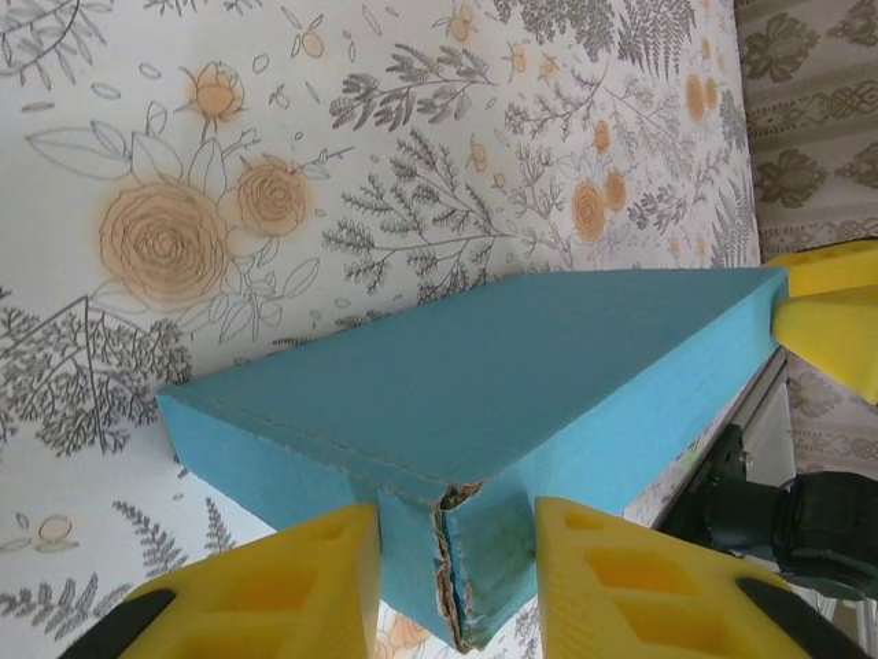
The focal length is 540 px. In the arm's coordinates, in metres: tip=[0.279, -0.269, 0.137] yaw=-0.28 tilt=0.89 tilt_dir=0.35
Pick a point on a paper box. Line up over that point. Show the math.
Paper box: at (549, 372)
Where the gripper would land: (454, 526)
Gap right in the picture ≈ 0.045 m
Gap up in the picture ≈ 0.024 m
Picture right, in the arm's axes = (cos(yaw), sin(yaw)) = (cos(-0.28), sin(-0.28)) = (0.961, -0.276)
Picture up, in the arm's axes = (-sin(yaw), cos(yaw)) = (0.276, 0.961)
Move = gap right × picture right + gap up × picture up = 0.045 × (0.961, -0.276) + 0.024 × (0.276, 0.961) = (0.050, 0.011) m
New position = tip + move = (0.279, -0.269) + (0.050, 0.011) = (0.329, -0.258) m
Distance to move = √(0.050² + 0.011²) = 0.051 m
Lined up before the move (within 0.02 m)? 0.051 ≥ 0.02, so no
